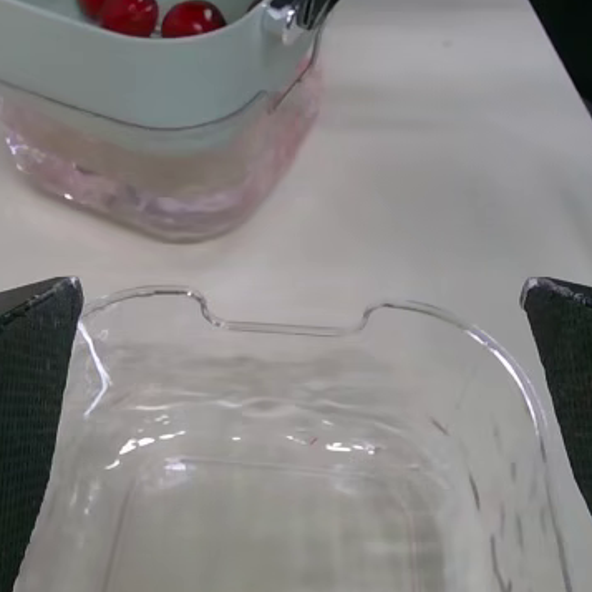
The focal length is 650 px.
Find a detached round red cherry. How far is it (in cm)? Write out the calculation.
Position in the image: (196, 17)
Opposite edges: (163, 22), (220, 13)
Size in pixels = √((220 − 163)² + (22 − 13)²) = 58 px
Physical size ≈ 2.8 cm
Distance = focal length × physical size ÷ size in pixels = 650 × 2.8 ÷ 58 = 31.4 cm
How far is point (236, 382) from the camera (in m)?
0.268
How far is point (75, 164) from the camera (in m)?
0.305
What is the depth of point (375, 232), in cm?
32.1
